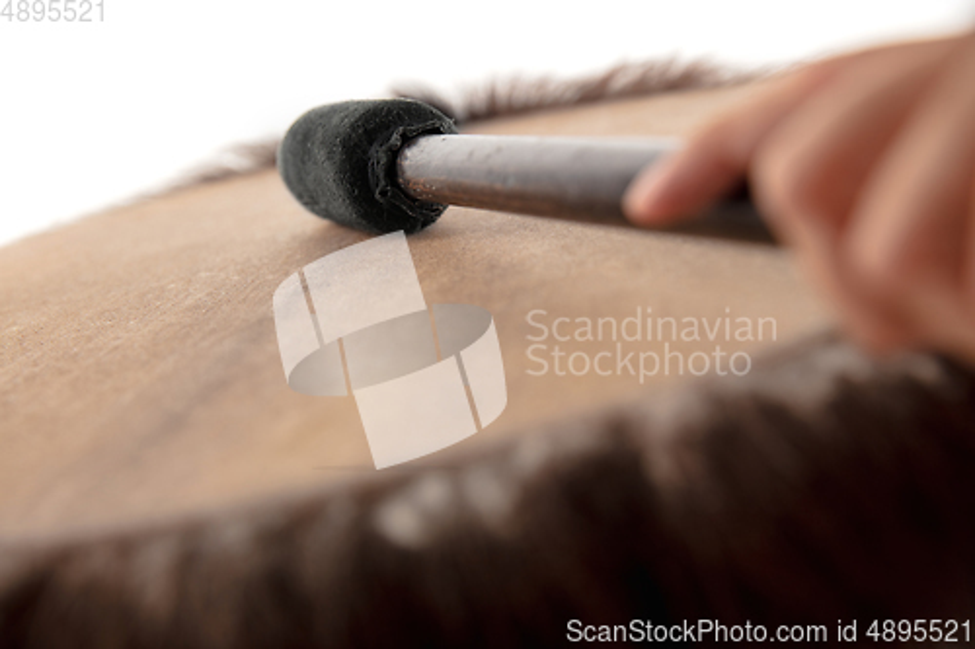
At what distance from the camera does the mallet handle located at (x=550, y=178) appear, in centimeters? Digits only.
23.5
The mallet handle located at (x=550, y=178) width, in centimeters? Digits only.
1.9
